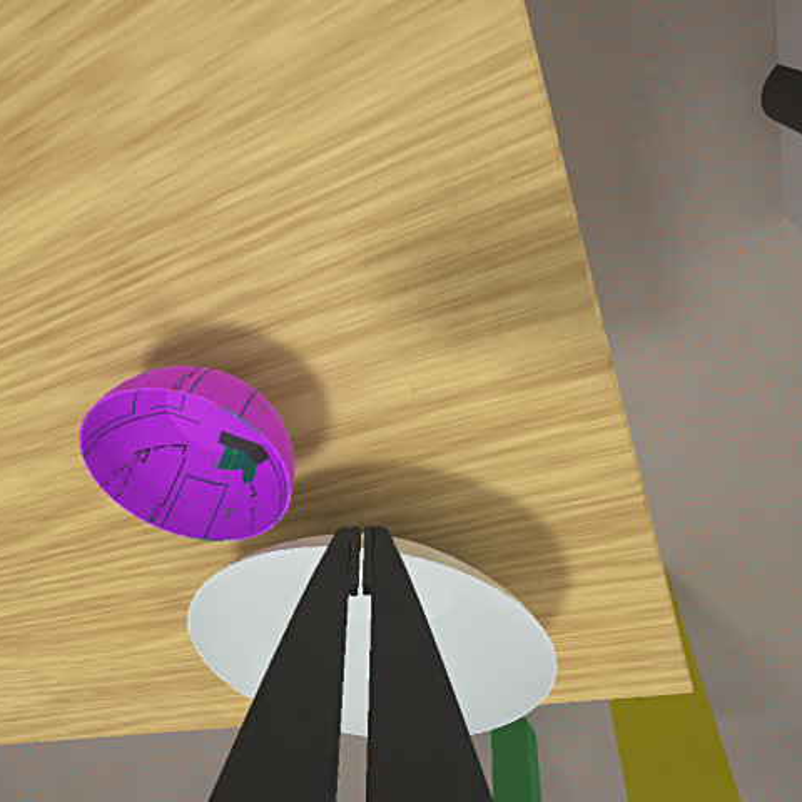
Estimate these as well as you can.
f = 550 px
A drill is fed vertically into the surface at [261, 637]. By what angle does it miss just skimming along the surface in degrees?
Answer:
49
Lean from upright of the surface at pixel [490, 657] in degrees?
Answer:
49
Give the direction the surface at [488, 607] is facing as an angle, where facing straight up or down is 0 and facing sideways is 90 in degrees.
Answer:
38
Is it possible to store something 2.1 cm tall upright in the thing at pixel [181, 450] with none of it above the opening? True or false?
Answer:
true
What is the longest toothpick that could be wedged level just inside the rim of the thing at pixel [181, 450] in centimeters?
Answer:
9.3
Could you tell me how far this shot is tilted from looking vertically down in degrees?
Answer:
38
